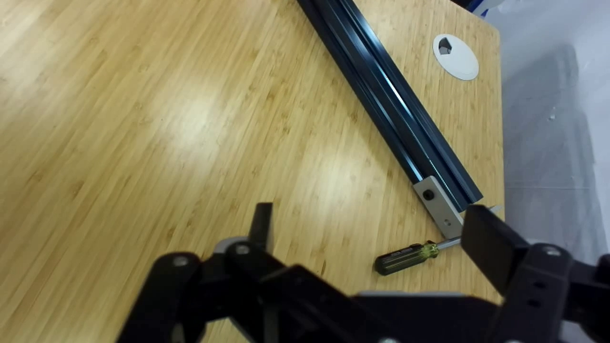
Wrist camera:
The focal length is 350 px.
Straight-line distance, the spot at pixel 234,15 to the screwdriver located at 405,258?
35.9 centimeters or so.
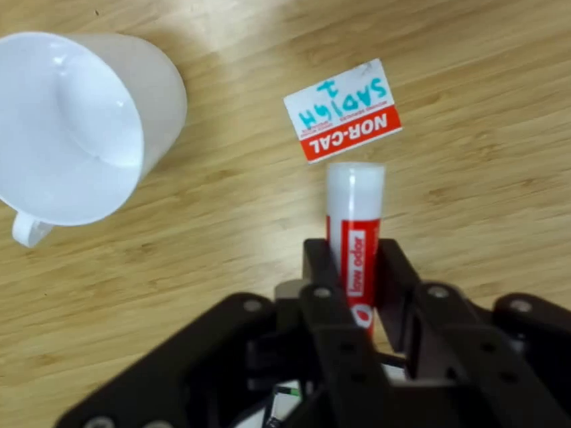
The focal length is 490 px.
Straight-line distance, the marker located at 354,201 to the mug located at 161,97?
10.2 centimeters or so.
